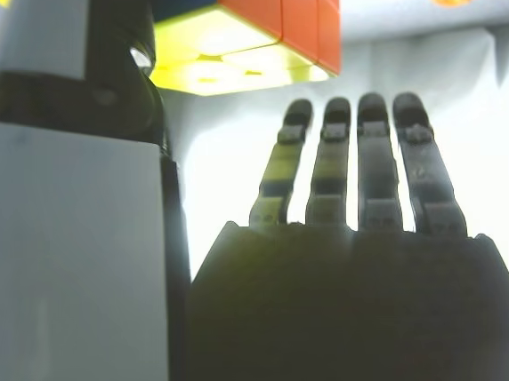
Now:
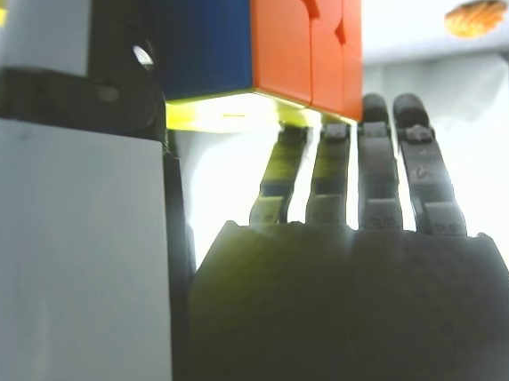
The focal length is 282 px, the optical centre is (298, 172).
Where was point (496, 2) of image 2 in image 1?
out of view
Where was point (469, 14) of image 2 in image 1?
out of view
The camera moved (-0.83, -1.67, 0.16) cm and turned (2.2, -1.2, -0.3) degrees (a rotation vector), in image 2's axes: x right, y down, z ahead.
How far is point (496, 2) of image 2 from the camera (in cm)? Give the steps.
In image 1: out of view, so can't triangulate
Depth by eye ≈ 18.6 cm
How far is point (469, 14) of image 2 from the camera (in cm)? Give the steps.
In image 1: out of view, so can't triangulate
Depth by eye ≈ 19.3 cm
